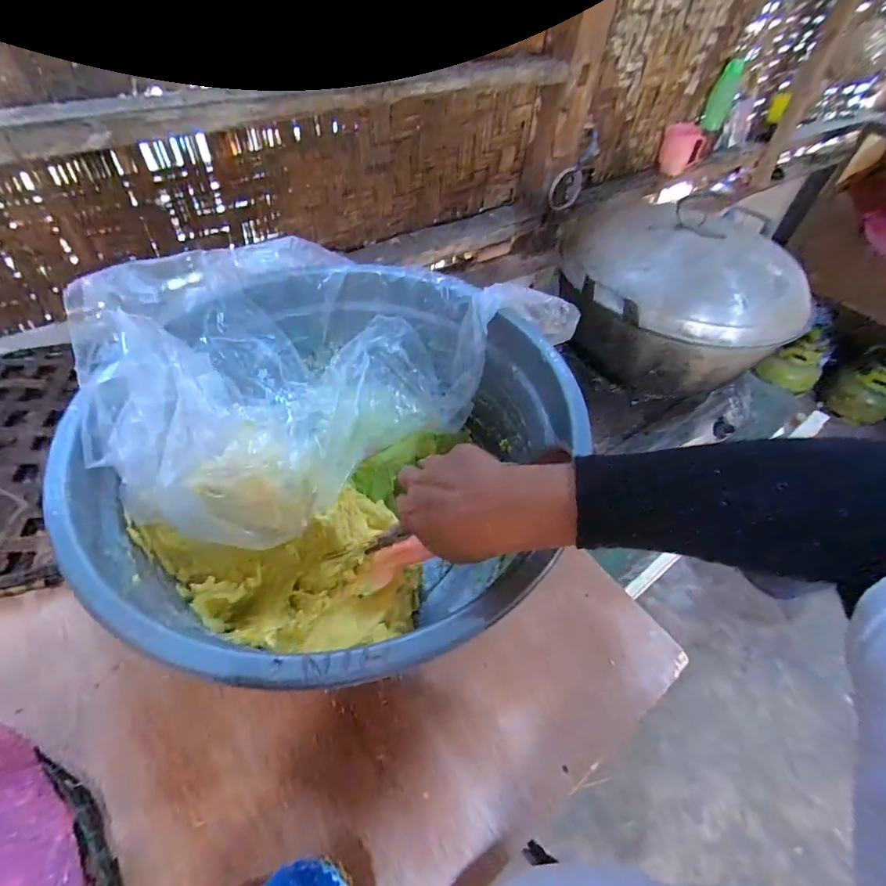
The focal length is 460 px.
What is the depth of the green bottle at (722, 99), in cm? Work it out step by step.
Endpoints: (740, 56), (706, 132)
Actual size ≈ 23.9 cm
Size in pixels = sqrt((740 - 706)^2 + (132 - 56)^2) = 83 px
Distance from the camera = focal length * actual size / size in pixels = 460 * 23.9 / 83 = 132.5 cm
